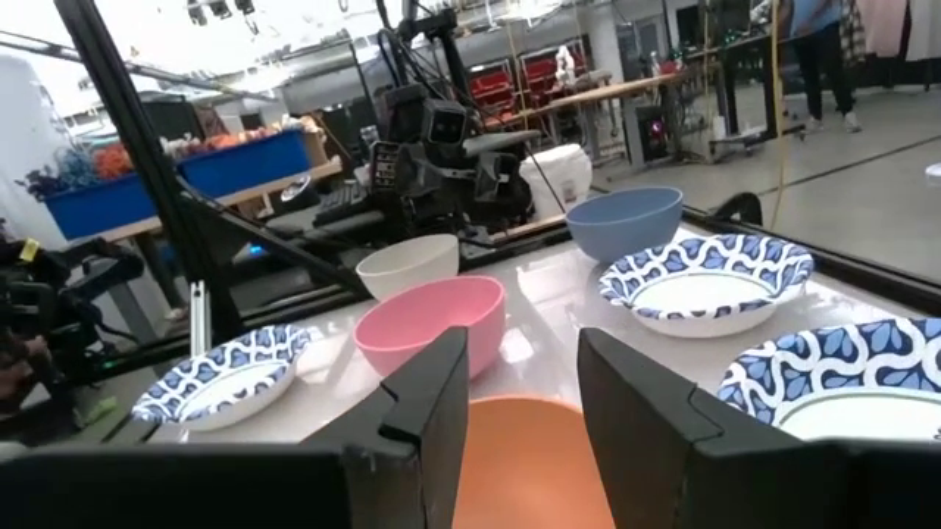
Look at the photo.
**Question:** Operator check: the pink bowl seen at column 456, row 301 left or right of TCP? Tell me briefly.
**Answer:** left

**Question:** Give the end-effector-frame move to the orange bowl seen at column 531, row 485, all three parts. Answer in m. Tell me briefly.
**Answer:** Head 0.021 m right, 0.159 m down and 0.116 m forward.

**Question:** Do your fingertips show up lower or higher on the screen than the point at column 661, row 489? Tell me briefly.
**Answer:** The fingertips are higher in the photo.

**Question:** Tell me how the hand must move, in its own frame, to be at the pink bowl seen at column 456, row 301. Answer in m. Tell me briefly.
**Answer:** Shift 0.034 m left, 0.164 m down and 0.381 m forward.

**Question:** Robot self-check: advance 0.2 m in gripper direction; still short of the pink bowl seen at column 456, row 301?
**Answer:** yes

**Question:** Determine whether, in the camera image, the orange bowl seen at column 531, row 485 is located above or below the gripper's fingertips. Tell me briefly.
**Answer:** In the camera image, the orange bowl seen at column 531, row 485 is below the gripper's fingertips.

